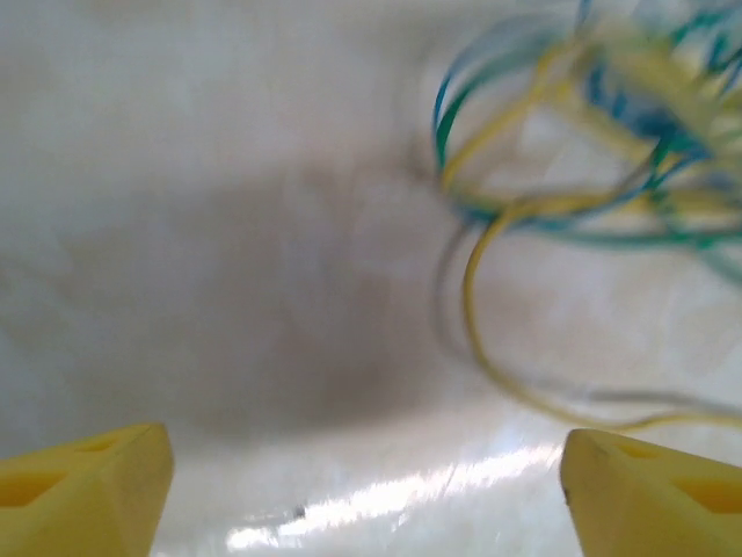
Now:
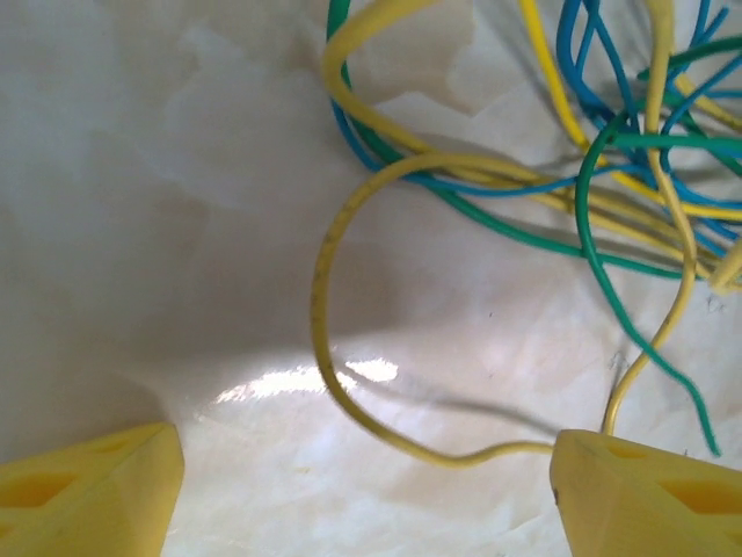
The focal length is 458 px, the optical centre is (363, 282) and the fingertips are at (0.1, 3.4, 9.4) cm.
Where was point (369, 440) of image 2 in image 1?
[552, 425]
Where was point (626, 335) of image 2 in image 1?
out of view
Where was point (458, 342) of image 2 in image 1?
[597, 342]
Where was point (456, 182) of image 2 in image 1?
[549, 219]
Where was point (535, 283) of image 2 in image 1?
[648, 277]
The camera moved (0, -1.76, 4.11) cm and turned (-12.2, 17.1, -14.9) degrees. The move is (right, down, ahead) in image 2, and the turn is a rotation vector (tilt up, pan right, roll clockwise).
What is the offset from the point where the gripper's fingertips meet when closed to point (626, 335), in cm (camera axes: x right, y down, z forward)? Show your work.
Match in image 1: out of view, so can't triangulate
Depth by eye ≈ 15.5 cm
Right of the camera = (x - centre x) · depth / focal length = (626 - 363) · 15.5 / 458 = 8.9 cm
Down from the camera = (y - centre y) · depth / focal length = (335 - 282) · 15.5 / 458 = 1.8 cm
Offset = (right, down, depth) - fingertips = (8.9, 1.8, 15.5) - (0.1, 3.4, 9.4) = (8.8, -1.6, 6.1) cm
Would the fingertips close on that exact spot? no
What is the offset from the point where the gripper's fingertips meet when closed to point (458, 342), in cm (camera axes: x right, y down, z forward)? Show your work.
Match in image 1: (597, 342)
Lens distortion: small
Without the rotation = (597, 342) rotated by (12.2, -17.1, 14.9) degrees = (434, 279)
Disparity in y = 279 - 342 = -63 px
Pixels from centre = 279 - 282 = -3 px
Depth = (focal length · move down - pixels from centre · move ahead) / disparity = (458 · (-1.76) - (-3) · 4.11) / (-63) = (-806.08 - (-12.33)) / (-63) = -793.75 / (-63) = 12.6 cm
Right of the camera = (x - centre x) · depth / focal length = (458 - 363) · 12.6 / 458 = 2.6 cm
Down from the camera = (y - centre y) · depth / focal length = (342 - 282) · 12.6 / 458 = 1.7 cm
Offset = (right, down, depth) - fingertips = (2.6, 1.7, 12.6) - (0.1, 3.4, 9.4) = (2.5, -1.7, 3.2) cm
Would the fingertips close on that exact spot? no
